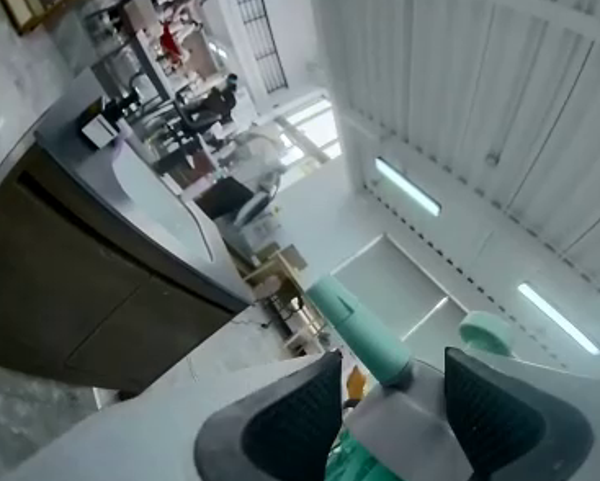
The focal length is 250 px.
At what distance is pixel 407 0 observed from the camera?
1.531 m

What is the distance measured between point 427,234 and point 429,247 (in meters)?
0.380

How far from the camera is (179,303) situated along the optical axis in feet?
2.490

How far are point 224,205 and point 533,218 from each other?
3.099m

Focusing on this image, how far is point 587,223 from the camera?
1112mm

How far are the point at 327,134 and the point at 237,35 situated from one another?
165.27 inches

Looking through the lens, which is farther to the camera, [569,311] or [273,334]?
[273,334]

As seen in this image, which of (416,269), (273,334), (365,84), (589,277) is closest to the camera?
(589,277)

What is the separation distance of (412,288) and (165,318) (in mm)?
4276

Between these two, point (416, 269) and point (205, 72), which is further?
point (205, 72)

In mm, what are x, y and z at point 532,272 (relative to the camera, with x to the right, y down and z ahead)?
(2661, 429, 2049)

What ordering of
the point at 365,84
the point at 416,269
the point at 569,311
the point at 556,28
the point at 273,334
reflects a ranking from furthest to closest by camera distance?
the point at 416,269, the point at 273,334, the point at 365,84, the point at 569,311, the point at 556,28

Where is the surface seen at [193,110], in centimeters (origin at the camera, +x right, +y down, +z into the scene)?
(-155.5, -173.0, 330.8)

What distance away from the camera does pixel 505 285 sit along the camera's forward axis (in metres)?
2.687

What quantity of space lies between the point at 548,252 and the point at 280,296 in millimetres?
3834

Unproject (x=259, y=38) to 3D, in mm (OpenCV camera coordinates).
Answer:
(-1693, -6086, 6669)

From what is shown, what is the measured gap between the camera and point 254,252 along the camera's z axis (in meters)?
5.299

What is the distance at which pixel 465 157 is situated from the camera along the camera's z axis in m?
2.118

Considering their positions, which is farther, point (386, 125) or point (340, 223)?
point (340, 223)

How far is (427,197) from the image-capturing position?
2661mm

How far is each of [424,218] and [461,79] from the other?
101.00 inches

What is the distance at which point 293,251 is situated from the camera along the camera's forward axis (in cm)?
515.5

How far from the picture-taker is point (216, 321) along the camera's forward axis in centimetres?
92.2
